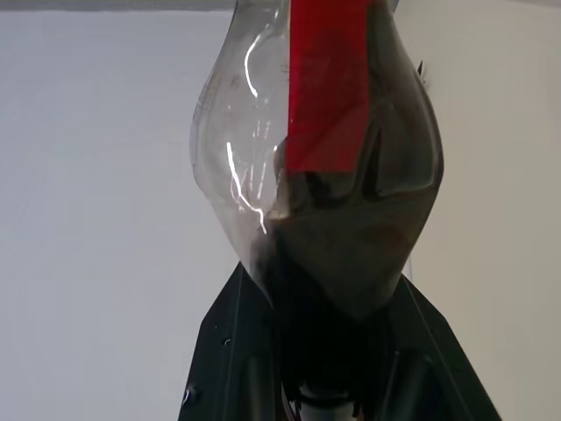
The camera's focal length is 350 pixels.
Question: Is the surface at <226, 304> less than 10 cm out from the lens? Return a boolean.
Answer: true

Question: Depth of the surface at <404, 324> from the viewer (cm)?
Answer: 6.5 cm

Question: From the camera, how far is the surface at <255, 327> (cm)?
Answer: 6.3 cm

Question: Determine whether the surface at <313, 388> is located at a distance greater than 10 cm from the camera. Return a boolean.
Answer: false

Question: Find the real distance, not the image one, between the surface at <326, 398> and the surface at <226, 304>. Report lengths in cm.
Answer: 2.8 cm

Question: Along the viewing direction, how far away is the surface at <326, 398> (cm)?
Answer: 7.1 cm

